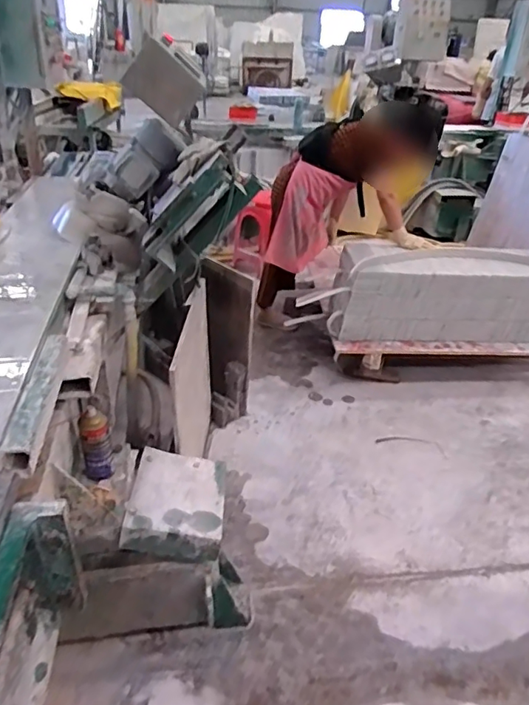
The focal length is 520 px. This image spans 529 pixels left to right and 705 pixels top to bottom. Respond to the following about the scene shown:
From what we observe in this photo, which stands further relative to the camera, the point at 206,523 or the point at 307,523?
the point at 307,523

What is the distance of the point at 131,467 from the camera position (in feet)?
4.236

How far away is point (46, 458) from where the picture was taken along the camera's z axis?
1008 mm

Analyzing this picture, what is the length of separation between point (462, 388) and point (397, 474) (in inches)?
28.46

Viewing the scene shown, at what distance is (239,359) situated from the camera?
1.953 m

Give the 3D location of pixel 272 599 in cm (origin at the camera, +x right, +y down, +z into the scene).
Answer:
(2.1, 65.7, 141.8)

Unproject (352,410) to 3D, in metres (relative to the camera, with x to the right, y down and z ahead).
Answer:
(0.356, 0.232, 2.118)

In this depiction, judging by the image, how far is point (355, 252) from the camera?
2273mm

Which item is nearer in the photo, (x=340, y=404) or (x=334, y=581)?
(x=334, y=581)

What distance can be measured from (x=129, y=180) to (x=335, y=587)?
4.156 ft

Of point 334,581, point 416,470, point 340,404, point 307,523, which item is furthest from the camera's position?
point 340,404

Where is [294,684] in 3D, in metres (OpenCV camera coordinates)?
(0.070, 0.772, 1.245)

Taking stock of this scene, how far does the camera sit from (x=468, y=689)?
1.243m

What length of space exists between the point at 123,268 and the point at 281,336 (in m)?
1.155

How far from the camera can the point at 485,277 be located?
2079 millimetres

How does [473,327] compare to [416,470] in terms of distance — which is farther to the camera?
[473,327]

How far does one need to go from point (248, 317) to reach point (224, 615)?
0.965 m

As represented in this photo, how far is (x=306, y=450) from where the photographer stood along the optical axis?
1904 millimetres

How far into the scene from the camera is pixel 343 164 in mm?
2257

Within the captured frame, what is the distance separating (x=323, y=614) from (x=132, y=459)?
2.098ft

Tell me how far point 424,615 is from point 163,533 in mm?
735

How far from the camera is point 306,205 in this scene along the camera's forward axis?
89.38 inches

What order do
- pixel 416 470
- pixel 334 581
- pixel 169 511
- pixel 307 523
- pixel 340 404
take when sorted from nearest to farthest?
pixel 169 511, pixel 334 581, pixel 307 523, pixel 416 470, pixel 340 404
